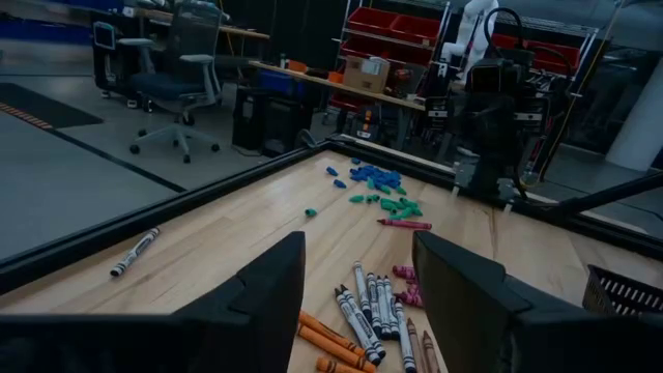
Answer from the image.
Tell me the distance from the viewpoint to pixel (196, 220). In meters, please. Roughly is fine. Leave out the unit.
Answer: 0.4
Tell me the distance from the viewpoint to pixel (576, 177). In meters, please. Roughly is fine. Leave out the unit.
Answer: 3.8
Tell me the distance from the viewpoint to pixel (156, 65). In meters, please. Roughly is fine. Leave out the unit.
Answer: 2.8
